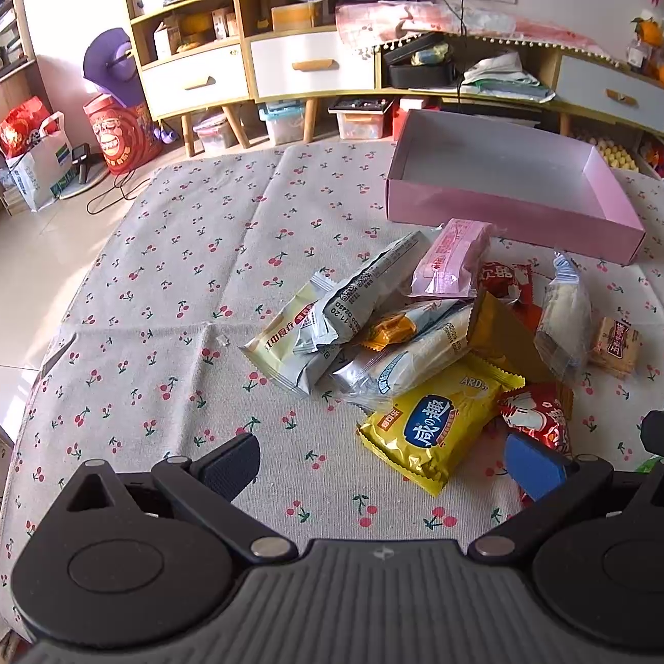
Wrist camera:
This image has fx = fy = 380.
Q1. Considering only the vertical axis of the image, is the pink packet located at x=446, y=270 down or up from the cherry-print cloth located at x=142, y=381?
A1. up

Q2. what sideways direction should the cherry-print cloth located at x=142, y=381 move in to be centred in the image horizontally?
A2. right

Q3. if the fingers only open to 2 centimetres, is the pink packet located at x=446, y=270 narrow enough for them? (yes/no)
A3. no

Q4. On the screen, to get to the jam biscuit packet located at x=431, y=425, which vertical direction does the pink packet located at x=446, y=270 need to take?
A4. down

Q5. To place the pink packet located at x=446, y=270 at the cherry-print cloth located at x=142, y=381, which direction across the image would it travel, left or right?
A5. left

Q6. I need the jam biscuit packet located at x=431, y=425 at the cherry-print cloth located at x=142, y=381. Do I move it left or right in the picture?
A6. left

